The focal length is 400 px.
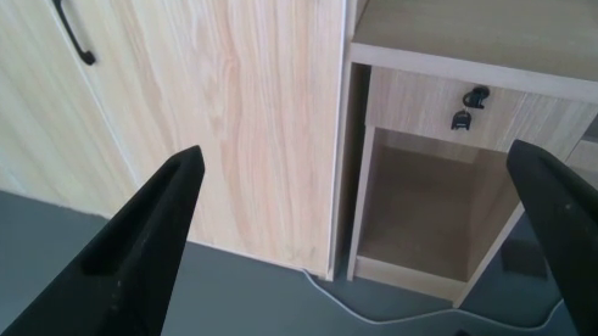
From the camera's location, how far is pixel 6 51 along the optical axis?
0.685 meters

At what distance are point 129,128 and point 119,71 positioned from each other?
12.9 cm

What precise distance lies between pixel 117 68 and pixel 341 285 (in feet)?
2.303

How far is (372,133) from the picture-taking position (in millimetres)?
617

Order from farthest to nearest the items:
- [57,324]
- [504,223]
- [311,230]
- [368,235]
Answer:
[368,235]
[311,230]
[504,223]
[57,324]

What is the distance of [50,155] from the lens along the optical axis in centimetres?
89.4

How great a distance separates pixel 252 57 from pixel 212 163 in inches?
10.01

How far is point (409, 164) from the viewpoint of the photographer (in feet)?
3.537

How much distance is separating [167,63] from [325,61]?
242 millimetres

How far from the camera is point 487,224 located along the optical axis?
79.8 centimetres

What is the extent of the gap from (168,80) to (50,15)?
0.612ft

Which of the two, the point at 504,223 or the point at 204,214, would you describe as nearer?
the point at 504,223

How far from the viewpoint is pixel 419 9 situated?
0.549m

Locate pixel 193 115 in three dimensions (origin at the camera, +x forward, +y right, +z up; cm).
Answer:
(66.1, -17.3, 8.6)

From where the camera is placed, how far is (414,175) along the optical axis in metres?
1.055

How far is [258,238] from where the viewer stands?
0.888m

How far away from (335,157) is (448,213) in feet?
1.573

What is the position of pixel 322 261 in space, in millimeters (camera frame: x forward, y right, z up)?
(897, 53, -212)

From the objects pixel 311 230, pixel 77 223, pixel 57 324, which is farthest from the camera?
pixel 77 223

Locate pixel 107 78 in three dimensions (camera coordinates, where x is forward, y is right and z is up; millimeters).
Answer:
(654, -308, 144)

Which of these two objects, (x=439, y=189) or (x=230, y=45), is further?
(x=439, y=189)

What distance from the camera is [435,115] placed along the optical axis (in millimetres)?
546

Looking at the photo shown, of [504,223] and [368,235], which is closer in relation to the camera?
[504,223]
